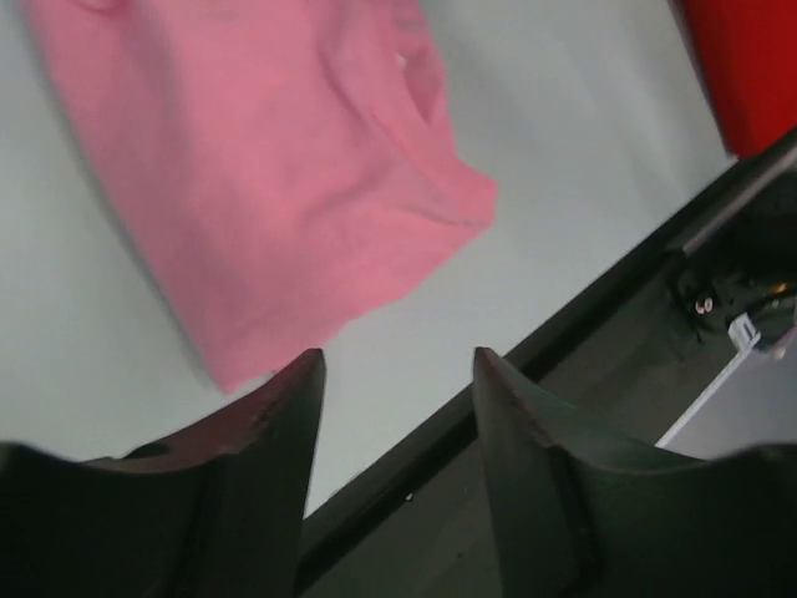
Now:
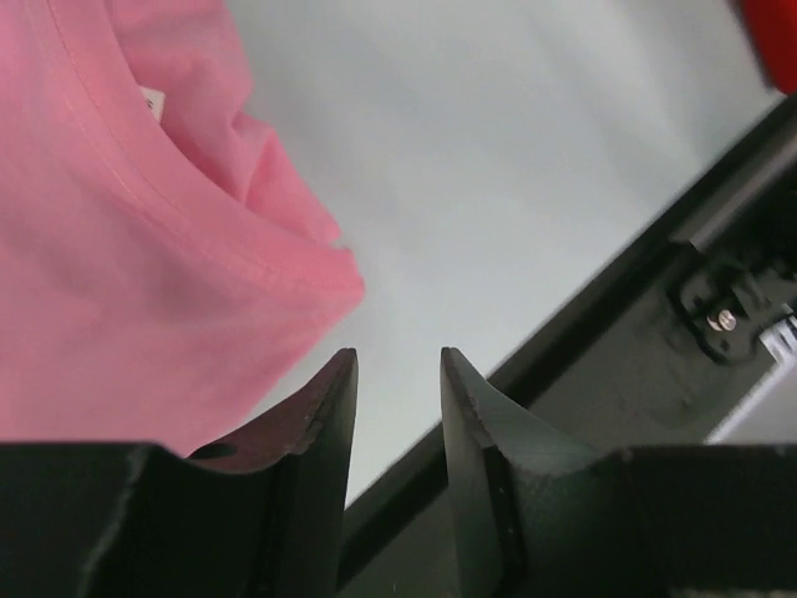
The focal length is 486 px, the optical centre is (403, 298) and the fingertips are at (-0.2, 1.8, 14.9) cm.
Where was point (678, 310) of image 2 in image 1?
[674, 296]
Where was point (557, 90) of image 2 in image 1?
[602, 125]
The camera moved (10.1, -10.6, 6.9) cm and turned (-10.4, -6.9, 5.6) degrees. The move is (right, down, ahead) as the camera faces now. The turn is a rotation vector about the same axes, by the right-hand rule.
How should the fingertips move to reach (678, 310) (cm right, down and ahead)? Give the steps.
Same point in image 1: (674, 296)
Lens distortion: small
Corrected for the turn = (674, 296) rotated by (10.4, 6.9, -5.6) degrees = (758, 170)
Disparity in y = 170 - 310 = -140 px
Pixels from centre = 170 - 298 = -128 px
Depth = (focal length · move down - pixels from centre · move ahead) / disparity = (486 · (-10.6) - (-128) · 6.9) / (-140) = (-5151.6 - (-883.2)) / (-140) = -4268.4 / (-140) = 30.5 cm
Right of the camera ≈ 17.5 cm
Down from the camera ≈ 0.8 cm
Offset = (right, down, depth) - fingertips = (17.5, 0.8, 30.5) - (-0.2, 1.8, 14.9) = (17.7, -1.0, 15.6) cm
Between the fingers? no
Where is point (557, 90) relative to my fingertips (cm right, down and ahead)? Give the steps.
Same point in image 1: (602, 125)
Lens distortion: small
Corrected for the turn = (602, 125) rotated by (10.4, 6.9, -5.6) degrees = (672, -23)
Disparity in x = 672 - 557 = 115 px
Pixels from centre = 672 - 403 = 269 px
Depth = (focal length · move right - pixels from centre · move ahead) / disparity = (486 · 10.1 - 269 · 6.9) / 115 = (4908.6 - 1856.1) / 115 = 3052.5 / 115 = 26.5 cm
Right of the camera = (x - centre x) · depth / focal length = (557 - 403) · 26.5 / 486 = 8.4 cm
Down from the camera = (y - centre y) · depth / focal length = (90 - 298) · 26.5 / 486 = -11.3 cm
Offset = (right, down, depth) - fingertips = (8.4, -11.3, 26.5) - (-0.2, 1.8, 14.9) = (8.6, -13.1, 11.6) cm
Between the fingers? no
